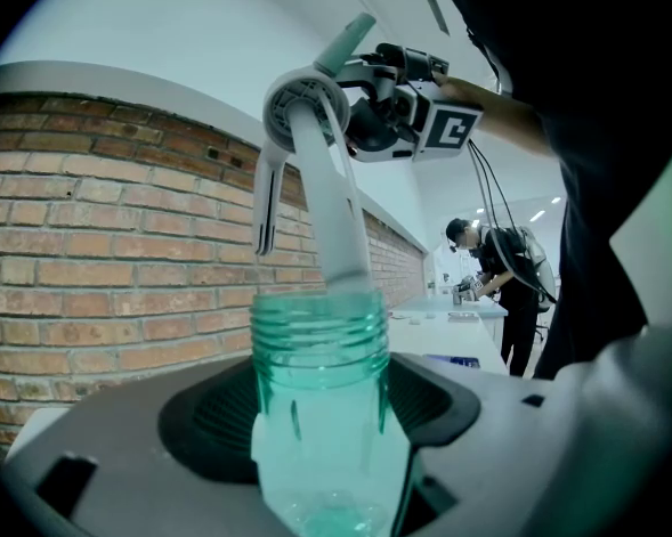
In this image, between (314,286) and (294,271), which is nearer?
(294,271)

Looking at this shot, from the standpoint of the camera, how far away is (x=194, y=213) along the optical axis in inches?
13.49

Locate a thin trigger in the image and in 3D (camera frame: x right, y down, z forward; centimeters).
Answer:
(265, 206), at (-7.3, -6.4, 16.5)

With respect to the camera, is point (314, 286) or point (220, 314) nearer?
point (220, 314)

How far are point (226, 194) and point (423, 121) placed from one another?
0.496m

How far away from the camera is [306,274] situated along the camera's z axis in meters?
0.637

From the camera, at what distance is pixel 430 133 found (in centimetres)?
12.2

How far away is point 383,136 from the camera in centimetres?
14.5

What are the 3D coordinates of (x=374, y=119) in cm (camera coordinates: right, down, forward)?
(4.2, -15.8, 14.7)

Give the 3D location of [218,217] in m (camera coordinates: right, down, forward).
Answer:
(-0.313, -0.139, 0.394)

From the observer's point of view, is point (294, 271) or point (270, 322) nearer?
point (270, 322)

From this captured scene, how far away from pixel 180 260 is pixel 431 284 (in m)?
3.104

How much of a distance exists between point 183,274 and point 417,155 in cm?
48.1

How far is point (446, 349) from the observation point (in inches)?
19.79

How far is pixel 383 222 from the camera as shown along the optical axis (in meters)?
1.365

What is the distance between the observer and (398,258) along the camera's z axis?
5.366 feet

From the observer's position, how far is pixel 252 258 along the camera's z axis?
46.9cm

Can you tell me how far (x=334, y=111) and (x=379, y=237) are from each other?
121.4 cm

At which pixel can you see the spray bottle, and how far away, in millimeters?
[321, 355], 61 millimeters
